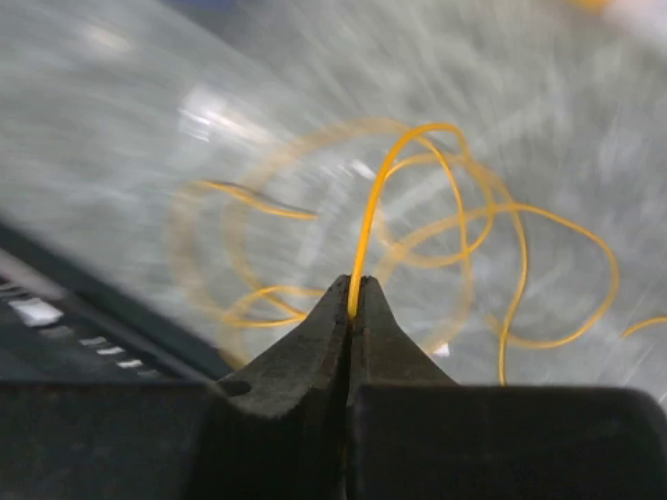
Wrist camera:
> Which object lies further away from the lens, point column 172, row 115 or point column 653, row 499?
Point column 172, row 115.
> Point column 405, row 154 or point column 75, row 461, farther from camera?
Point column 405, row 154.
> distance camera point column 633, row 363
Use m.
0.282m.
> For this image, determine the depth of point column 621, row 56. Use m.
0.234m.
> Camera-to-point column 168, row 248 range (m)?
0.306m.
